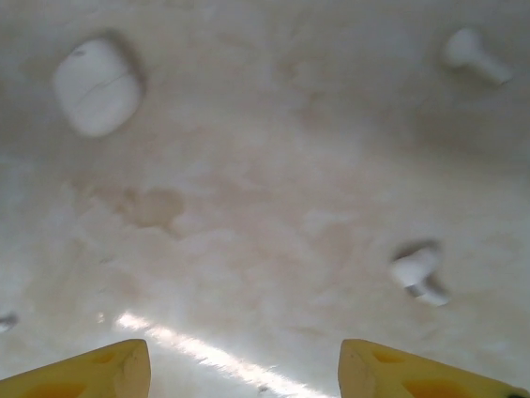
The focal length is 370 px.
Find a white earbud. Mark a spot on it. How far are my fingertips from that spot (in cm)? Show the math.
Where the fingertips would meet: pixel (244, 357), depth ≈ 9.3 cm
White earbud: pixel (463, 50), depth ≈ 17.4 cm
Ahead = object depth - fingertip depth = 17.4 - 9.3 = 8.1 cm
Right of the fingertips ≈ 10.5 cm
Down from the fingertips ≈ -11.5 cm
Straight-line distance = √(ahead² + right² + down²) = √(8.1² + 10.5² + (-11.5)²) = 17.6 cm
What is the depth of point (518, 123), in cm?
17.7
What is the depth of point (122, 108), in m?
0.202
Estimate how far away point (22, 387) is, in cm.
6.8
